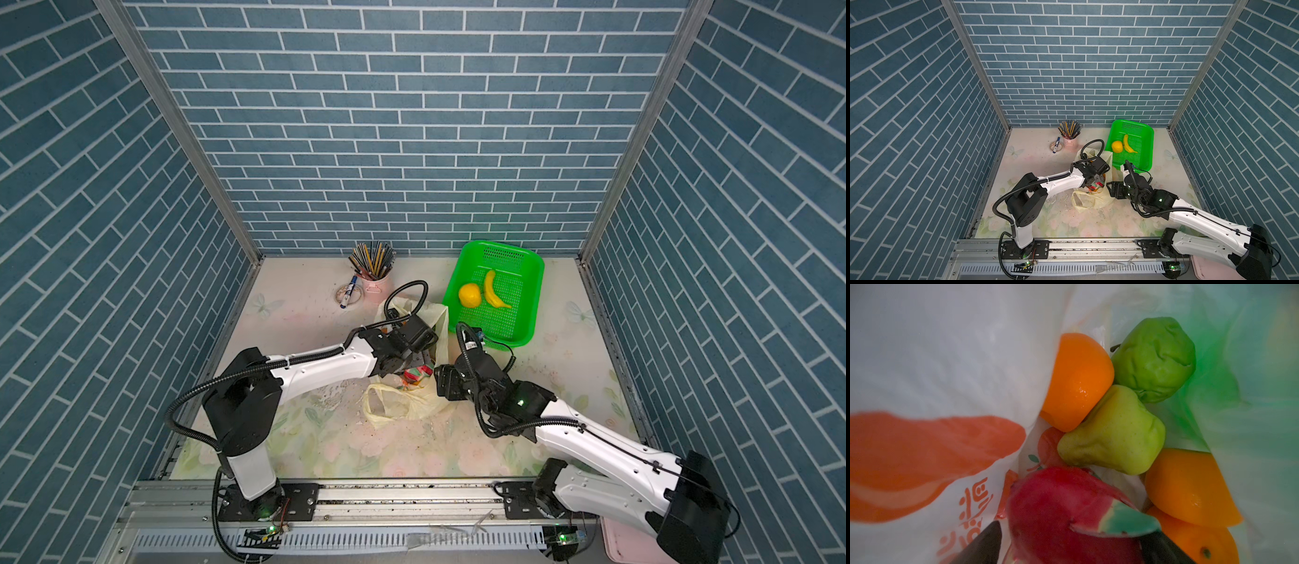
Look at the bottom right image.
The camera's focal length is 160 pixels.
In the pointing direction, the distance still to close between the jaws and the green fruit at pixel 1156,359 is 6 centimetres.
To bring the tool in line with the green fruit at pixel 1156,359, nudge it right.
